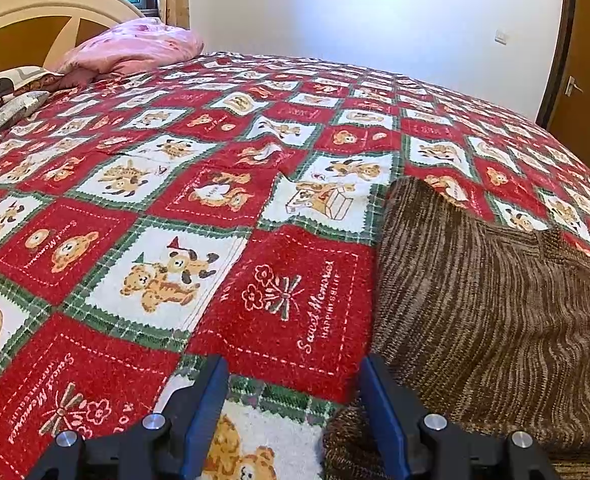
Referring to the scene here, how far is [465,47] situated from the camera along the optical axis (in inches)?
60.93

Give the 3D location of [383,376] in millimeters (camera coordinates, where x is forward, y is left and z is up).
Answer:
(91, -29, -43)

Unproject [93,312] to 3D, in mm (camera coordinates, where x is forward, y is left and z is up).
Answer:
(132, 104, -34)

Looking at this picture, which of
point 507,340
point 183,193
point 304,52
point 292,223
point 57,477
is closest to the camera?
point 57,477

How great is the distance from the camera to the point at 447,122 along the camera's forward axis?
0.444m

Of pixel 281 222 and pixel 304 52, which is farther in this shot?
pixel 304 52

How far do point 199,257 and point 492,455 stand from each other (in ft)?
0.544

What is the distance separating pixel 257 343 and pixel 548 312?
16.3 cm

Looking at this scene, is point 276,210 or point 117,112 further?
point 117,112

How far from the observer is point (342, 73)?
0.788 meters

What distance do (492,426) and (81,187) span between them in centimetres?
32.3

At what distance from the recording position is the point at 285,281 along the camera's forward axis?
15.5 centimetres

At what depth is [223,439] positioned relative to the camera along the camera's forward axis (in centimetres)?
8.9

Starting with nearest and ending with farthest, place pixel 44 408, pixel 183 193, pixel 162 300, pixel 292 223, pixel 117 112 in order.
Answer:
pixel 44 408 < pixel 162 300 < pixel 292 223 < pixel 183 193 < pixel 117 112

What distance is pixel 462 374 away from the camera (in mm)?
106

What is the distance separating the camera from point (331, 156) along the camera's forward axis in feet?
0.973

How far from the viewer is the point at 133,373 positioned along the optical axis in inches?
4.29

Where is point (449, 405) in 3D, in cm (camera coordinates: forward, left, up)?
(9.7, -6.1, -6.2)

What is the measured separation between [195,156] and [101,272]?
165mm

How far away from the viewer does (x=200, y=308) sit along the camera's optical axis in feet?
0.459

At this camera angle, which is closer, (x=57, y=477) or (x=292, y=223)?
(x=57, y=477)

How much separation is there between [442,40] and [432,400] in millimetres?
2225

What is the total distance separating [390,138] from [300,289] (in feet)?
0.863
